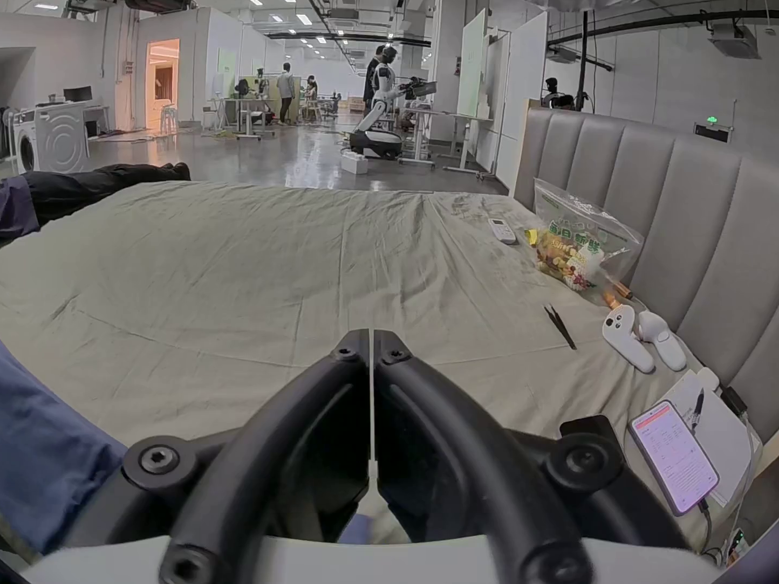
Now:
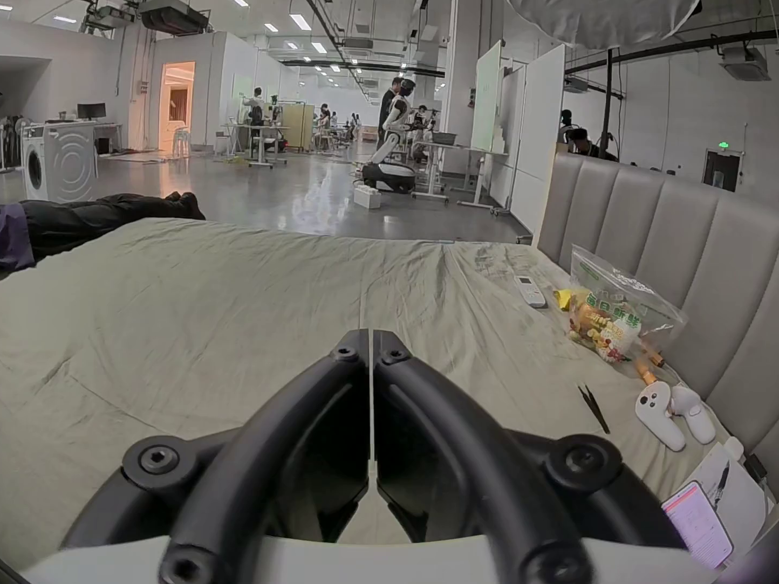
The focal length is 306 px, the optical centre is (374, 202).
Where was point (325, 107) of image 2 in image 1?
[312, 79]
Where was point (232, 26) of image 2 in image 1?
[215, 1]
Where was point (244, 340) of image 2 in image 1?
[237, 268]
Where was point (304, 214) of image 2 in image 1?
[293, 181]
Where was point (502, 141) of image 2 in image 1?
[487, 107]
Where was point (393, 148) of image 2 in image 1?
[379, 115]
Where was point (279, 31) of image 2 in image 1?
[264, 5]
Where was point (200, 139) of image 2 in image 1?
[187, 115]
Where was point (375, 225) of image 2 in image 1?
[362, 189]
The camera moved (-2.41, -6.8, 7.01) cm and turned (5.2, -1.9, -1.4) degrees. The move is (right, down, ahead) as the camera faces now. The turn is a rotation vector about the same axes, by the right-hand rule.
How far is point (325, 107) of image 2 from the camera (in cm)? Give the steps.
Same point in image 1: (312, 79)
Lens distortion: too large to triangulate
Estimated depth ≈ 681.7 cm
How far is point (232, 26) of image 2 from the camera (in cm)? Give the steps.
Same point in image 1: (215, 1)
Lens distortion: too large to triangulate
Estimated depth ≈ 633.9 cm
